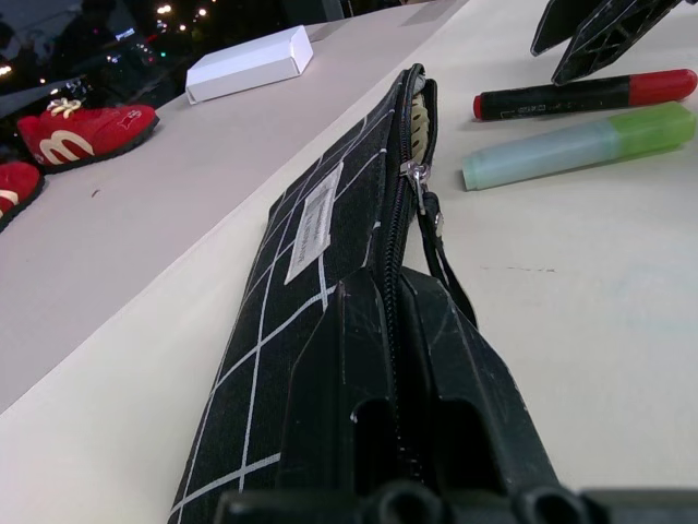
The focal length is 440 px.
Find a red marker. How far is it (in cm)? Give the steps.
Pixel: (665, 86)
Opposite edges: (584, 81), (587, 111)
Size in pixels = √((587 − 584)² + (111 − 81)²) = 30 px
True size ≈ 1.8 cm
Depth = focal length × true size ÷ size in pixels = 440 × 1.8 ÷ 30 = 26.4 cm
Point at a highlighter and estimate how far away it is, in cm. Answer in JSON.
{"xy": [662, 126], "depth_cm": 22.1}
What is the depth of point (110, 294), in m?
0.295
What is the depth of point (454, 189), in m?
0.256
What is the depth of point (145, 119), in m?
0.555
